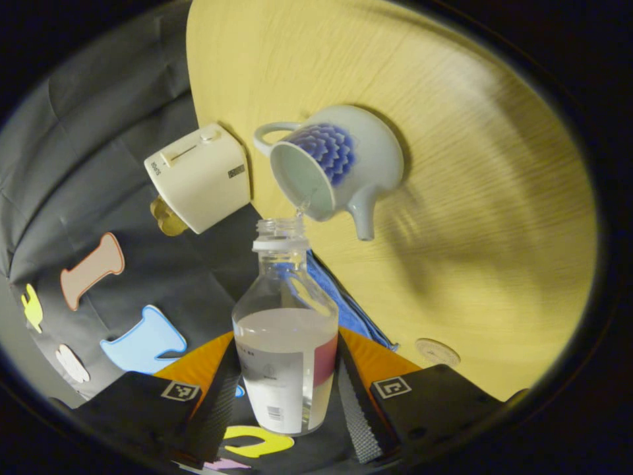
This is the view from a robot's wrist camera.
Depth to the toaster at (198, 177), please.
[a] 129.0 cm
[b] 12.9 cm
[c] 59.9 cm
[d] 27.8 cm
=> d
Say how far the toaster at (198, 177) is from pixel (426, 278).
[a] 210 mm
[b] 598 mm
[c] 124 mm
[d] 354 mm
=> d
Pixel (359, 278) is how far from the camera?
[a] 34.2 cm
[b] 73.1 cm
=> a
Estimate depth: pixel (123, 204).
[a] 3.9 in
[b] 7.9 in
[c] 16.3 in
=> c
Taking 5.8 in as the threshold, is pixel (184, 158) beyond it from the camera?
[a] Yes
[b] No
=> a
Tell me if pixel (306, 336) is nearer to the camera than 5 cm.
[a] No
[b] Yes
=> a
